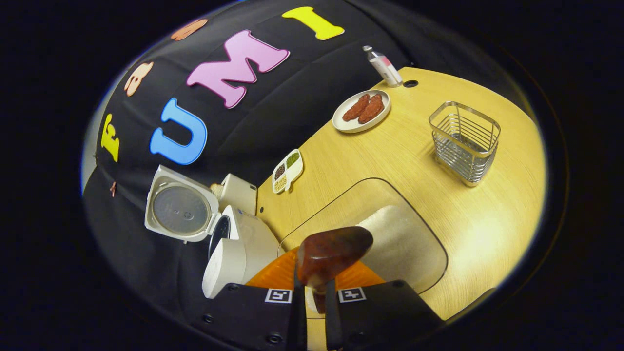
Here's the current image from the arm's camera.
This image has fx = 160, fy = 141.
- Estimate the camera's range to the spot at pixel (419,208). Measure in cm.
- From the viewpoint of this photo, the spot at pixel (419,208) is 20.2 centimeters away.
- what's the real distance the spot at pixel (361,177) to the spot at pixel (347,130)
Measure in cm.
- The real-world distance between the spot at pixel (361,177) and the spot at pixel (347,130) is approximately 17.1 centimeters.
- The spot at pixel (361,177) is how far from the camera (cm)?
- In camera coordinates, the spot at pixel (361,177) has a depth of 32.7 centimeters.
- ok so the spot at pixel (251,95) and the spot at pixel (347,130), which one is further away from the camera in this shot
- Between the spot at pixel (251,95) and the spot at pixel (347,130), the object deeper in the scene is the spot at pixel (251,95).
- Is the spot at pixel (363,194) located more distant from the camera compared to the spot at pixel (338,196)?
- No
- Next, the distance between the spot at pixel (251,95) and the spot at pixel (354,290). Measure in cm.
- The distance from the spot at pixel (251,95) to the spot at pixel (354,290) is 68.0 centimeters.
